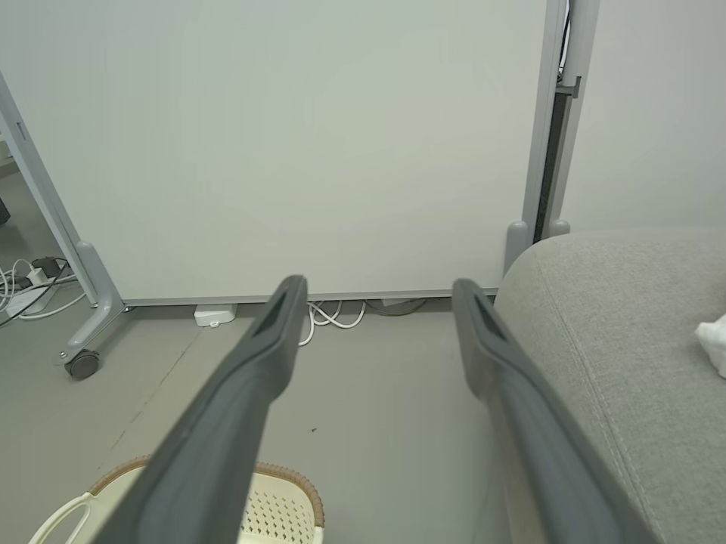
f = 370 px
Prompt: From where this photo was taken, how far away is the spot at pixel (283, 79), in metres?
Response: 0.624 m

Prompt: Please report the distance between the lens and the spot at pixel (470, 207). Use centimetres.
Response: 71.1 cm

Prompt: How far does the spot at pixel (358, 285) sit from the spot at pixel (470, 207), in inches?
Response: 11.8 in

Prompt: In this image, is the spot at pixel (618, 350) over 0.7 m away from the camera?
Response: No

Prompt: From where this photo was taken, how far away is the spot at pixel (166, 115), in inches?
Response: 26.6 in

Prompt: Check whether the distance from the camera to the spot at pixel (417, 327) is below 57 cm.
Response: No

